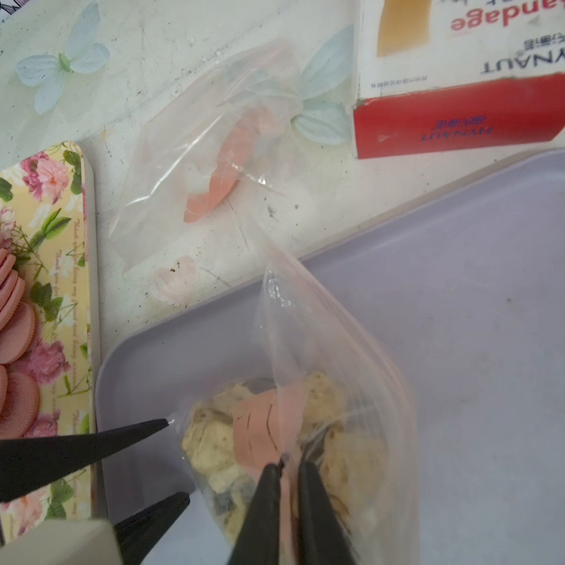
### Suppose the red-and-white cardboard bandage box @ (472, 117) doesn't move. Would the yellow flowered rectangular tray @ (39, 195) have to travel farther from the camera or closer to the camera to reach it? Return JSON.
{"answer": "closer"}

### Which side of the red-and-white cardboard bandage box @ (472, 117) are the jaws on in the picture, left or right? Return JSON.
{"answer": "left"}

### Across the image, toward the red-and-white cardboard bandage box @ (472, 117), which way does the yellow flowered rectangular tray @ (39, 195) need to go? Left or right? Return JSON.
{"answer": "right"}

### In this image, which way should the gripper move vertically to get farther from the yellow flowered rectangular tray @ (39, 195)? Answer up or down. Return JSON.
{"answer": "down"}

